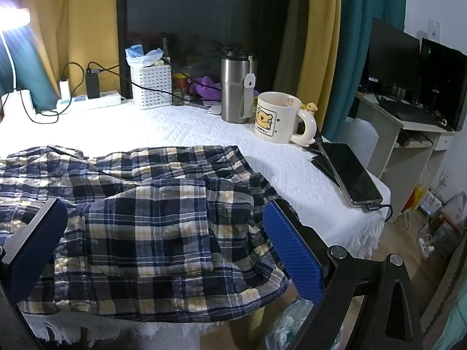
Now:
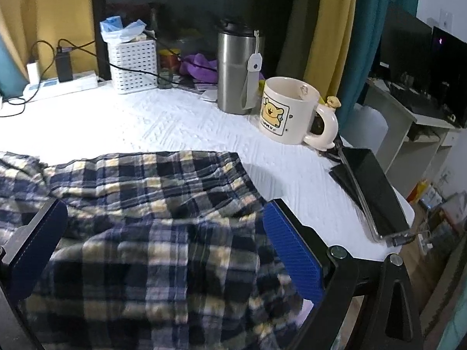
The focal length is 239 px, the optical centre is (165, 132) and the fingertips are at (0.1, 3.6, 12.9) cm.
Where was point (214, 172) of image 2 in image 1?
[220, 159]
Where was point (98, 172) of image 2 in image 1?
[133, 160]
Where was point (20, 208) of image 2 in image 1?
[72, 183]
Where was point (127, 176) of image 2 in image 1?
[155, 162]
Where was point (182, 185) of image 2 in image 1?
[196, 166]
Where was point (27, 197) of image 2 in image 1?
[81, 172]
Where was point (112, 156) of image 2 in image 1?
[142, 149]
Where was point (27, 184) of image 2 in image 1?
[80, 164]
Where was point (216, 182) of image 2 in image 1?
[221, 165]
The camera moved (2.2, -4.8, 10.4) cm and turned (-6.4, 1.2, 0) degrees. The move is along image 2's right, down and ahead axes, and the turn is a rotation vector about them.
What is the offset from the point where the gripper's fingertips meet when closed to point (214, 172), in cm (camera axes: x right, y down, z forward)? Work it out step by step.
In image 1: (220, 159)
Lens distortion: small
With the camera's turn undone = (220, 159) rotated by (6.4, -1.2, 0) degrees = (214, 132)
Parallax in y = 132 - 172 = -40 px
Pixels from centre = 132 - 132 = 0 px
Depth = (focal length * move down - pixels from centre * move ahead) / parallax = (239 * (-4.8) - 0 * 10.4) / (-40) = (-1147.2 - 0) / (-40) = -1147.2 / (-40) = 28.7 cm
Right of the camera ~ 6.1 cm
Down from the camera ~ 4.9 cm
From the fingertips = (right, down, depth) - fingertips = (6.1, 4.9, 28.7) - (0.1, 3.6, 12.9) = (6.0, 1.3, 15.8) cm
Would closing now pinch that exact spot? no
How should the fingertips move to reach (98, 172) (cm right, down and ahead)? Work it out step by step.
In image 1: (133, 160)
Lens distortion: small
With the camera's turn undone = (133, 160) rotated by (6.4, -1.2, 0) degrees = (128, 133)
Parallax in y = 133 - 172 = -39 px
Pixels from centre = 133 - 132 = 1 px
Depth = (focal length * move down - pixels from centre * move ahead) / parallax = (239 * (-4.8) - 1 * 10.4) / (-39) = (-1147.2 - 10.4) / (-39) = -1157.6 / (-39) = 29.7 cm
Right of the camera ~ -8.6 cm
Down from the camera ~ 5.1 cm
From the fingertips = (right, down, depth) - fingertips = (-8.6, 5.1, 29.7) - (0.1, 3.6, 12.9) = (-8.7, 1.5, 16.8) cm
Would closing now pinch that exact spot? no
